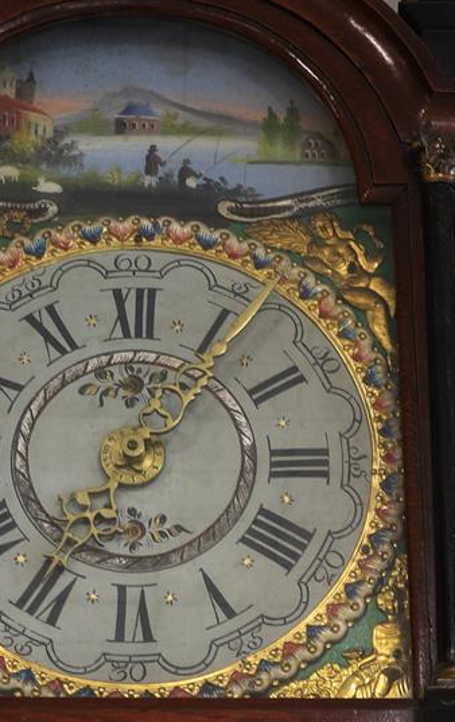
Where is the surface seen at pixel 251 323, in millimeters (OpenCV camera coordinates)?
(22, -35, 2115)

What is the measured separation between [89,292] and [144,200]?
11cm

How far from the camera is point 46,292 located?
83.4 inches

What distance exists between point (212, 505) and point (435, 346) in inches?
9.9

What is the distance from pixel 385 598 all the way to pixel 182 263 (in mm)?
379

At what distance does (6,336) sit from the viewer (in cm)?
210

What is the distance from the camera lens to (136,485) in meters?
2.04

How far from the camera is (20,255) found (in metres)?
2.13

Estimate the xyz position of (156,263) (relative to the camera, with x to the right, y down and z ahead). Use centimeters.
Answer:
(-7, -9, 214)

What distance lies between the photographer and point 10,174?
85.1 inches

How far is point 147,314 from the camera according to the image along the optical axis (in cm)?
212

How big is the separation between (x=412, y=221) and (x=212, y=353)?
0.76 ft

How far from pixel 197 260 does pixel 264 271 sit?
65 mm

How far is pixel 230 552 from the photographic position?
2.02 metres

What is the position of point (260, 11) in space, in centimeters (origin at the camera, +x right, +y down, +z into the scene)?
(3, -34, 221)

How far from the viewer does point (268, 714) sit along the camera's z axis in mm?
1927

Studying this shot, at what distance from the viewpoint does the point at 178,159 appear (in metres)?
2.18

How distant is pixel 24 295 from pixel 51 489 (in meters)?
0.20
